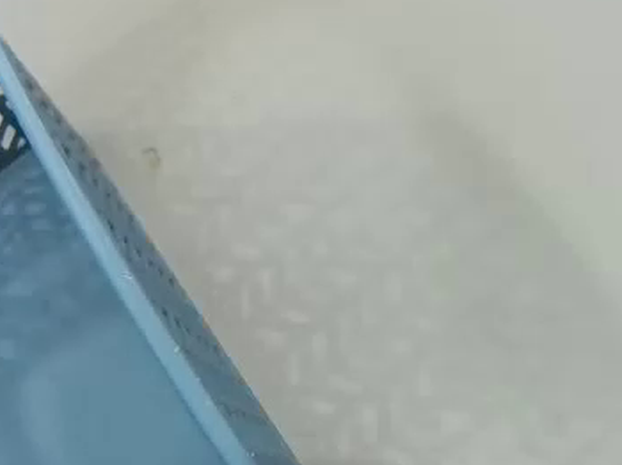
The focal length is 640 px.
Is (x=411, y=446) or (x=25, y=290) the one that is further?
(x=25, y=290)

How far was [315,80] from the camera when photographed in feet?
0.96

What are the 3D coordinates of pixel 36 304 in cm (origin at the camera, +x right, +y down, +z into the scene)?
(-12.4, 3.1, 27.1)

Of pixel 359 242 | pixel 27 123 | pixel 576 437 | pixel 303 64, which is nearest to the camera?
pixel 27 123

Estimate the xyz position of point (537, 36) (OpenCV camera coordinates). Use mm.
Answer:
(108, -96, 288)

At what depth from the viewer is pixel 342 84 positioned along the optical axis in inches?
11.45

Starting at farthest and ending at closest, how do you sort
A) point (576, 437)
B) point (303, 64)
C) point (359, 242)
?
point (303, 64), point (359, 242), point (576, 437)

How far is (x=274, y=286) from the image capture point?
26.3 centimetres

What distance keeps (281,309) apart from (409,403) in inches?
2.52

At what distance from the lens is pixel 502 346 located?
244 mm

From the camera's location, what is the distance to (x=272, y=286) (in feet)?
0.86

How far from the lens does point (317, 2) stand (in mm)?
308

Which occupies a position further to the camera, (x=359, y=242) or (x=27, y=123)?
(x=359, y=242)

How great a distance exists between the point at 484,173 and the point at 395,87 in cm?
5.6

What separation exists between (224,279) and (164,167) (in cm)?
6.2

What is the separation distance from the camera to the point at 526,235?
0.26 metres

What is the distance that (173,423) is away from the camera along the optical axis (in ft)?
0.81

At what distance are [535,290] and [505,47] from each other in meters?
0.12

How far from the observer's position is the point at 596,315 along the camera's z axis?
0.24 metres

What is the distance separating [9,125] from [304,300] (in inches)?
6.30

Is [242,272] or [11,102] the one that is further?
[242,272]

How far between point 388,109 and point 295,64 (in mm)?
50

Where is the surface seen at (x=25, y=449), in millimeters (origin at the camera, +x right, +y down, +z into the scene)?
(-125, 93, 252)
